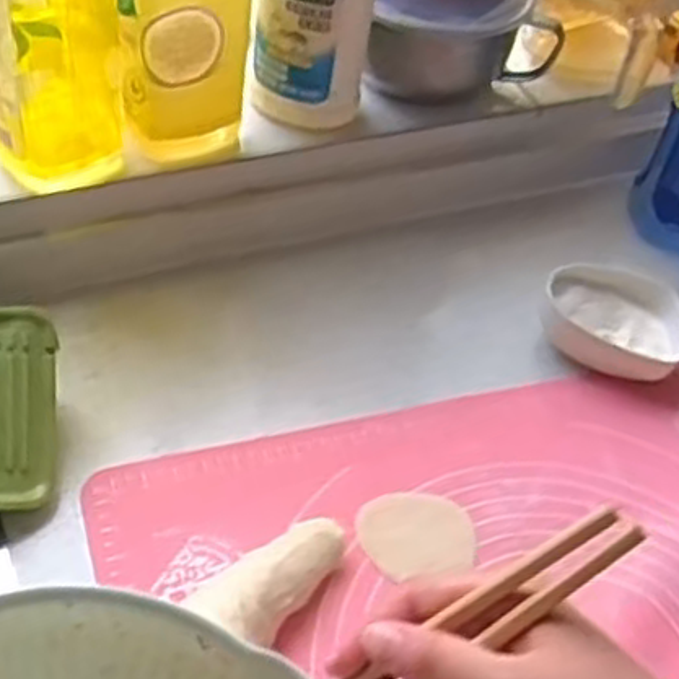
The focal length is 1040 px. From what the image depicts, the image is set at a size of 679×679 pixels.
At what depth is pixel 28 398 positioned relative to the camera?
63.0cm

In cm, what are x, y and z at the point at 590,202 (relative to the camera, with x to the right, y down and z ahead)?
(20.5, -11.4, 88.0)

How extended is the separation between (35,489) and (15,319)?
105mm

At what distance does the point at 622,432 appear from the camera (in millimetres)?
736

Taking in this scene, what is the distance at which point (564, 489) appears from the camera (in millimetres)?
703

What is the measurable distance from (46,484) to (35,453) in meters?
0.020

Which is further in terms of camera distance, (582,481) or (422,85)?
(422,85)

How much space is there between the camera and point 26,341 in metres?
0.633

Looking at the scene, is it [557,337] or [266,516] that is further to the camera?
[557,337]

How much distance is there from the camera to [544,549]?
0.418 m

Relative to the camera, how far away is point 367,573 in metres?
0.636

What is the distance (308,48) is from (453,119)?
6.49 inches

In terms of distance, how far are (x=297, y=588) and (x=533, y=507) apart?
0.572 feet

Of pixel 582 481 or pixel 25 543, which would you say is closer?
pixel 25 543

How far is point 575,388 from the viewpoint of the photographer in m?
0.761

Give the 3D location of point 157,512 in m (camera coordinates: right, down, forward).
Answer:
(-0.114, 0.107, 0.646)

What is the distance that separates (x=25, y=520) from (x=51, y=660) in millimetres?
144

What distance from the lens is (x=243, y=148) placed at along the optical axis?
30.96 inches

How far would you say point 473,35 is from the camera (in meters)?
0.791

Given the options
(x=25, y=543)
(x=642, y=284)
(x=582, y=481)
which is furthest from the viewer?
(x=642, y=284)

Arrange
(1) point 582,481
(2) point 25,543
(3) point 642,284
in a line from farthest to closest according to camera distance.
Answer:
(3) point 642,284 > (1) point 582,481 > (2) point 25,543

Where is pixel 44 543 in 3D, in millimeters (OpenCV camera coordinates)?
(-178, 122, 620)

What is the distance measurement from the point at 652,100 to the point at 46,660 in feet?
2.041
